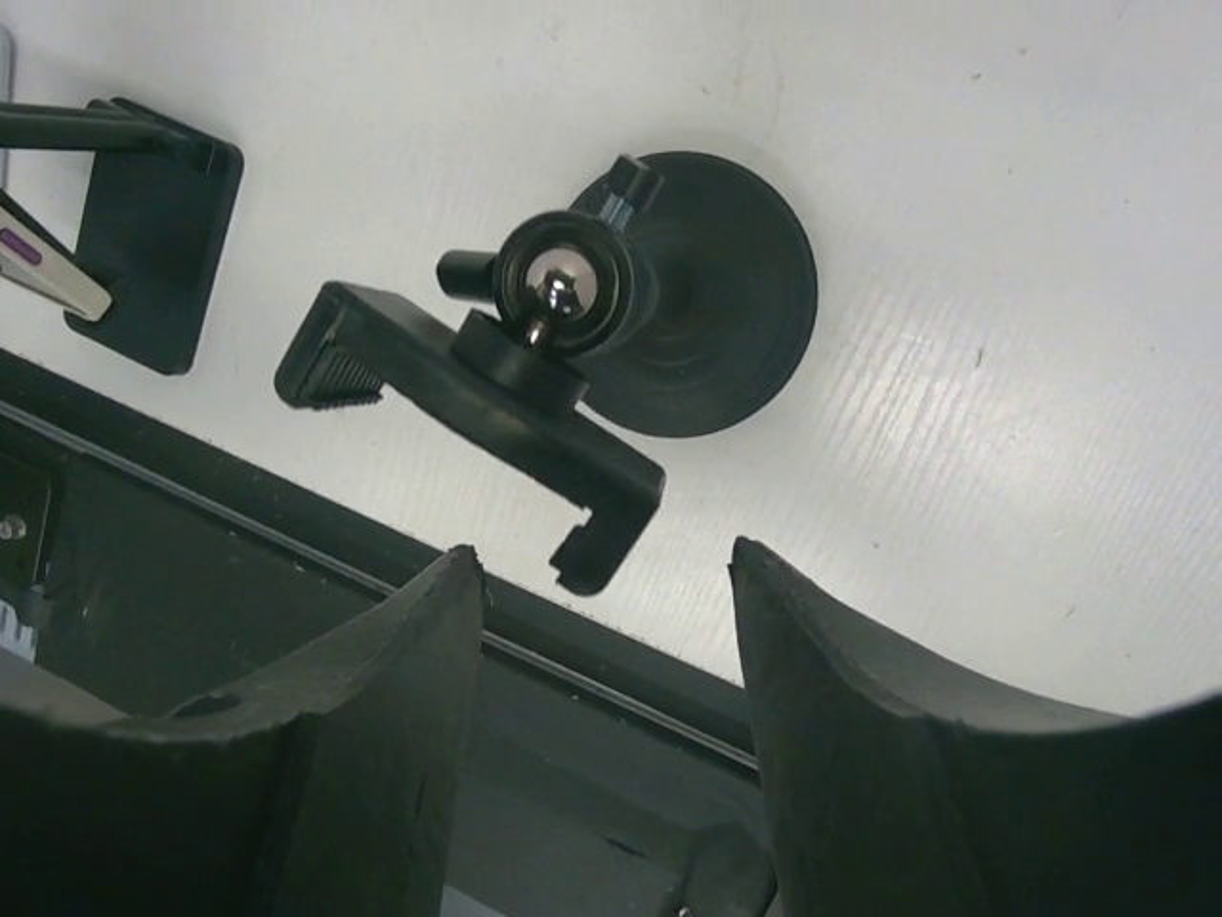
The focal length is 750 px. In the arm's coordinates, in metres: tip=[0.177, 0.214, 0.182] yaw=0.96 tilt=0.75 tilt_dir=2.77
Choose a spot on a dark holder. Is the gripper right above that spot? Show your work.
Dark holder: at (159, 234)
Going straight down, the gripper lands at: (606, 556)
Error right in the picture ≈ -0.253 m
Error up in the picture ≈ 0.095 m
Picture right, in the arm's axes = (cos(yaw), sin(yaw)) = (cos(0.96), sin(0.96)) = (0.574, 0.819)
Picture up, in the arm's axes = (-sin(yaw), cos(yaw)) = (-0.819, 0.574)
Move = error right * picture right + error up * picture up = -0.253 * (0.574, 0.819) + 0.095 * (-0.819, 0.574) = (-0.223, -0.153) m
New position = tip + move = (0.177, 0.214) + (-0.223, -0.153) = (-0.046, 0.061) m
Length of the move = sqrt((-0.223)^2 + (-0.153)^2) = 0.270 m
Lined up (within 0.02 m)? 0.270 >= 0.02, so no
